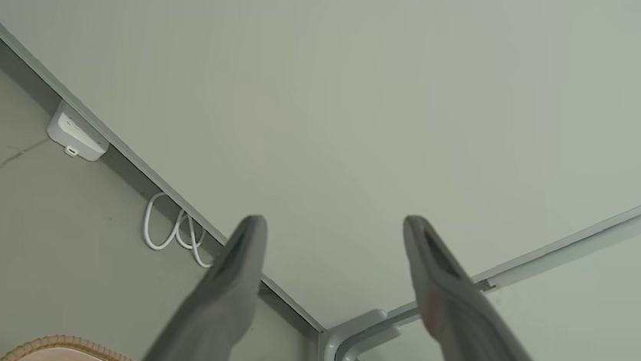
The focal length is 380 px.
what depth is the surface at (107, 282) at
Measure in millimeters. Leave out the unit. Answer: 617
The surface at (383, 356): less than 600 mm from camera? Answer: No.
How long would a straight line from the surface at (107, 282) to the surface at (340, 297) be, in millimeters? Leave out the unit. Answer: 481
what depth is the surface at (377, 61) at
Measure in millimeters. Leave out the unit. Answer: 592
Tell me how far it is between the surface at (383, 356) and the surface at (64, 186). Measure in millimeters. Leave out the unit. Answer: 837
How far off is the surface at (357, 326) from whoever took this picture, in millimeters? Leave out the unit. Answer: 919
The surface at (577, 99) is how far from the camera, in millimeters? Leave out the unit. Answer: 602
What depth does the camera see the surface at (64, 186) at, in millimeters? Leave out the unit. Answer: 642
